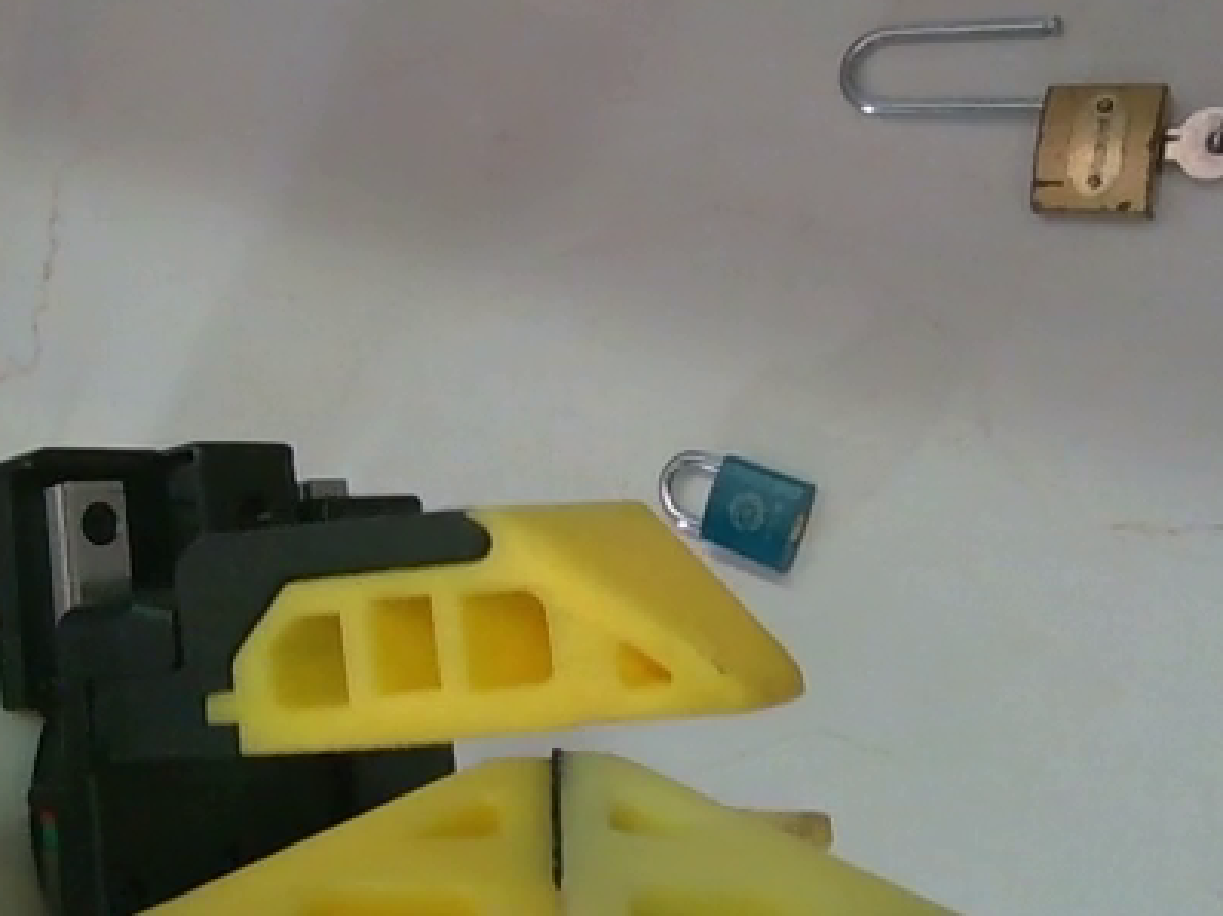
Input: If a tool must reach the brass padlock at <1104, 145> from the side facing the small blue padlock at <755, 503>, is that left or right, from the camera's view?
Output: left
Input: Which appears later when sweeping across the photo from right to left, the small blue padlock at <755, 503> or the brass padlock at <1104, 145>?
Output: the small blue padlock
